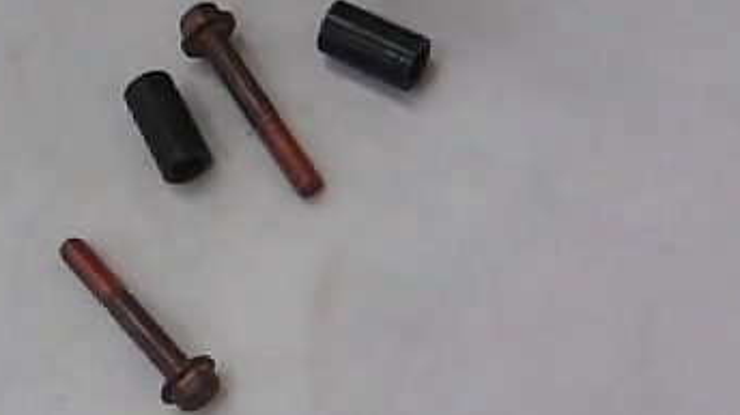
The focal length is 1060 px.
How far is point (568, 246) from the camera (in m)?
0.33
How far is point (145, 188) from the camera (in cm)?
36.0
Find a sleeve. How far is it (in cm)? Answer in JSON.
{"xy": [166, 123], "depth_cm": 34.6}
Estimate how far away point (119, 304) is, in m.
0.34
